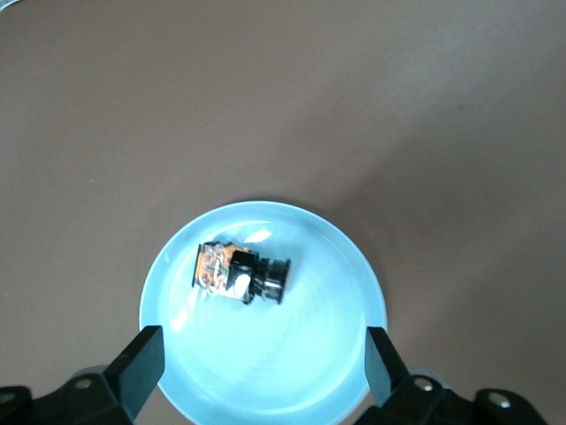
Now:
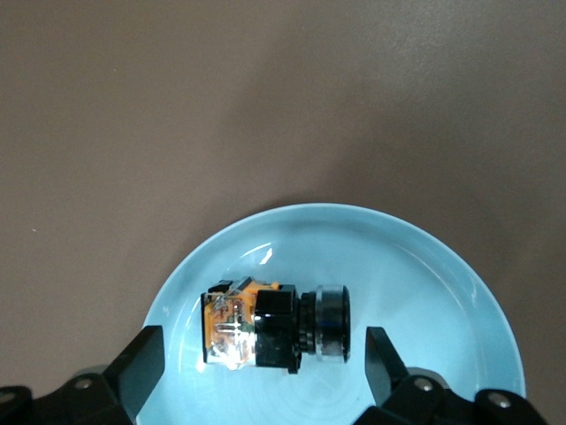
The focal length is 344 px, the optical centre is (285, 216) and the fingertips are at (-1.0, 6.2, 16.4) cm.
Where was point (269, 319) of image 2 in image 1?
[238, 268]
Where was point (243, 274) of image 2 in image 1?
[227, 238]
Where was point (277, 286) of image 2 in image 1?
[247, 250]
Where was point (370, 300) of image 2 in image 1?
[303, 270]
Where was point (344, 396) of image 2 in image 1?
[275, 325]
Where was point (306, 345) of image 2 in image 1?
[257, 289]
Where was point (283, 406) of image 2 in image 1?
[238, 324]
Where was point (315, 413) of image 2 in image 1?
[257, 332]
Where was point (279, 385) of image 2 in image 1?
[237, 311]
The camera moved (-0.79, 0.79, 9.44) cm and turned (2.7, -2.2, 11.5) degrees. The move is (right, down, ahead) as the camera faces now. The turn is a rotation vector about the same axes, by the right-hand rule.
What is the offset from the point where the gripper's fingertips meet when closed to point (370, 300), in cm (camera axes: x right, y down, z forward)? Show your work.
Same point in image 1: (303, 270)
Lens distortion: small
Without the rotation = (303, 270) rotated by (-2.7, 2.2, -11.5) degrees = (329, 281)
Disparity in x = 329 - 370 = -41 px
Pixels from centre = 329 - 285 = 44 px
Depth = (focal length × move right - pixels from centre × move ahead) / disparity = (344 × (-0.79) - 44 × 9.44) / (-41) = (-271.76 - 415.36) / (-41) = -687.12 / (-41) = 16.8 cm
Right of the camera = (x - centre x) × depth / focal length = (370 - 285) × 16.8 / 344 = 4.2 cm
Down from the camera = (y - centre y) × depth / focal length = (300 - 216) × 16.8 / 344 = 4.1 cm
From the fingertips = (right, down, depth) - fingertips = (4.2, 4.1, 16.8) - (-1.0, 6.2, 16.4) = (5.2, -2.1, 0.4) cm
Is that point where the fingertips would close? no
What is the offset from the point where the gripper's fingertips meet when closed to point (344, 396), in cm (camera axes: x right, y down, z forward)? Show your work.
Same point in image 1: (275, 325)
Lens distortion: small
Without the rotation = (275, 325) rotated by (-2.7, 2.2, -11.5) degrees = (312, 342)
Disparity in y = 342 - 396 = -54 px
Pixels from centre = 342 - 216 = 126 px
Depth = (focal length × move down - pixels from centre × move ahead) / disparity = (344 × 0.79 - 126 × 9.44) / (-54) = (271.76 - 1189.44) / (-54) = -917.68 / (-54) = 17.0 cm
Right of the camera = (x - centre x) × depth / focal length = (344 - 285) × 17.0 / 344 = 2.9 cm
Down from the camera = (y - centre y) × depth / focal length = (396 - 216) × 17.0 / 344 = 8.9 cm
From the fingertips = (right, down, depth) - fingertips = (2.9, 8.9, 17.0) - (-1.0, 6.2, 16.4) = (3.9, 2.7, 0.6) cm
Is that point where the fingertips would close? no
